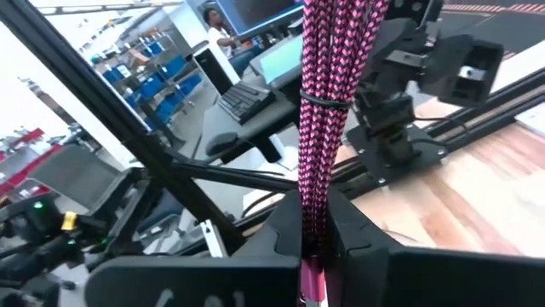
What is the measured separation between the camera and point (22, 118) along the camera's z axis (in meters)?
3.799

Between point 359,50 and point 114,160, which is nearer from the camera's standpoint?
point 359,50

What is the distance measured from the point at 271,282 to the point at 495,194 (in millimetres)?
471

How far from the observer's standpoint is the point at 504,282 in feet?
0.111

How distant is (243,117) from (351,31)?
0.942 m

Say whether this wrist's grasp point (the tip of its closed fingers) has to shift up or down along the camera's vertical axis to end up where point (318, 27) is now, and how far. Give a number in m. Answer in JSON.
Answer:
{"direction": "up", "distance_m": 0.053}

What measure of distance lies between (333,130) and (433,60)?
0.750 feet

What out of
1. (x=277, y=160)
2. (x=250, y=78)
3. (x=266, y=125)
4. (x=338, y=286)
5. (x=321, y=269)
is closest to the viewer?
(x=338, y=286)

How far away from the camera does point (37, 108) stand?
3.836 metres

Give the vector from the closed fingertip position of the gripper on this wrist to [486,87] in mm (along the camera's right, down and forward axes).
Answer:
(194, -85, 154)

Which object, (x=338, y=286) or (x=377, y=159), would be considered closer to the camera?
(x=338, y=286)

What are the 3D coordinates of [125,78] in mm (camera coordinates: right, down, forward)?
(-2372, -1222, 4279)

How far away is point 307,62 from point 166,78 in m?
5.025

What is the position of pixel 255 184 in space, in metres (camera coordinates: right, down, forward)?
(-0.038, 0.052, 0.492)

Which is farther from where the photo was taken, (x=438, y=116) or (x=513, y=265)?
(x=438, y=116)

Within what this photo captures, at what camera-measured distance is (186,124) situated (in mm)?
4983

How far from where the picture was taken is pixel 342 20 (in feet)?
0.232

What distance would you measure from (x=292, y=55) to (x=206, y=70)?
34.24 inches

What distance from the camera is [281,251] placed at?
6.0cm

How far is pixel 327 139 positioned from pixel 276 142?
6.491ft

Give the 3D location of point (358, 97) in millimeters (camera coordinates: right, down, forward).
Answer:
(133, -93, 439)

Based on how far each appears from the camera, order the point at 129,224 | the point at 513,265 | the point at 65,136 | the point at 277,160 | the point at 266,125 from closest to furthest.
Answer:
1. the point at 513,265
2. the point at 129,224
3. the point at 266,125
4. the point at 277,160
5. the point at 65,136

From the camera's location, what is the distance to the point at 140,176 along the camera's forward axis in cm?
72.5

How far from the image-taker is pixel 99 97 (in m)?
0.401

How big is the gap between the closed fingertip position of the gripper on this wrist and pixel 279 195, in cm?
52.0

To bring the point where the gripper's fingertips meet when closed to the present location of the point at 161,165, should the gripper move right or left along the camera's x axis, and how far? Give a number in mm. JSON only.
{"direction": "left", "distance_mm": 203}

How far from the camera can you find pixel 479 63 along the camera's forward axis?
265 millimetres
